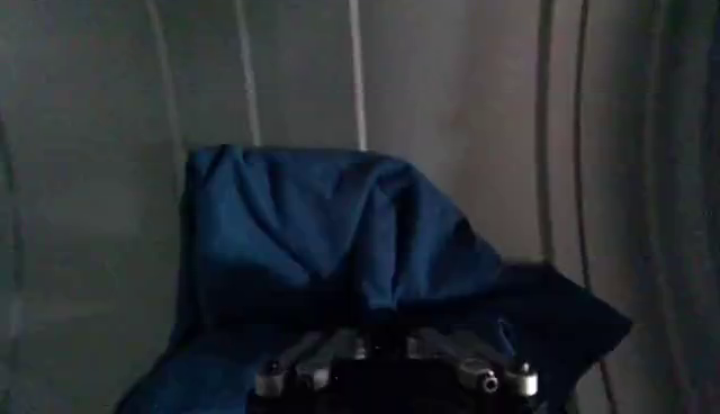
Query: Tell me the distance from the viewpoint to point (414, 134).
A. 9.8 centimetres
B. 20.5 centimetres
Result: B
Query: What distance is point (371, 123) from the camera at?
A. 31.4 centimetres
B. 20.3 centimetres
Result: B
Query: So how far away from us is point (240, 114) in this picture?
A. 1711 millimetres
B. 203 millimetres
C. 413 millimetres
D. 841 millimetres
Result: B
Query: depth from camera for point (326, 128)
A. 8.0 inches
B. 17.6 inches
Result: A
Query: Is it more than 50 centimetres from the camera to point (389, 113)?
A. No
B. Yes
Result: A
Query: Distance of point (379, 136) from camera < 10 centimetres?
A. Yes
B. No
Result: B
